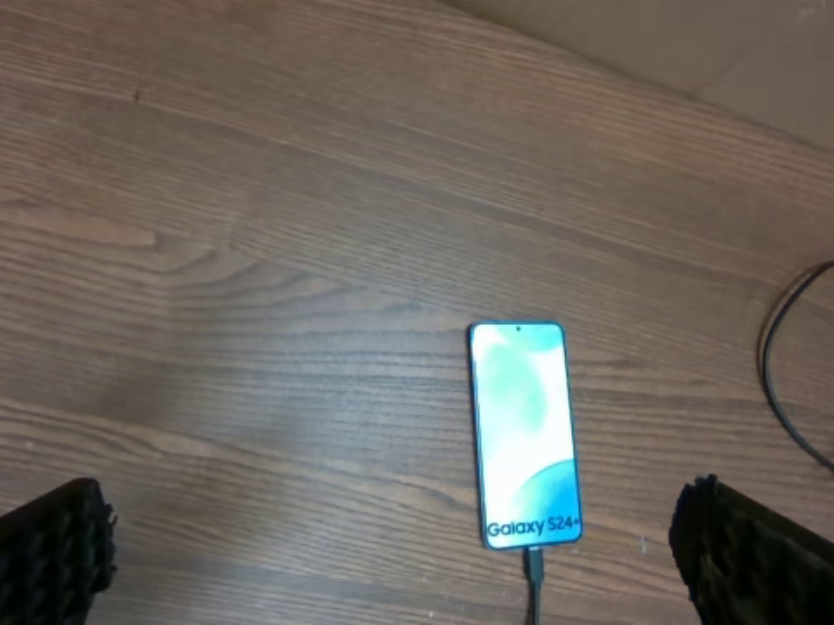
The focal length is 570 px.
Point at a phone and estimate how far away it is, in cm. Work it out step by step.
Position in the image: (529, 478)
Endpoints: (517, 321), (533, 546)
Apparent size = sqrt((533 - 517)^2 + (546 - 321)^2) = 226 px
True size ≈ 15.8 cm
Depth = focal length * true size / apparent size = 570 * 15.8 / 226 = 39.8 cm
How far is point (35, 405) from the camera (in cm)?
33.7
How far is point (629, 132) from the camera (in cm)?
48.8
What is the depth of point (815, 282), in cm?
51.0
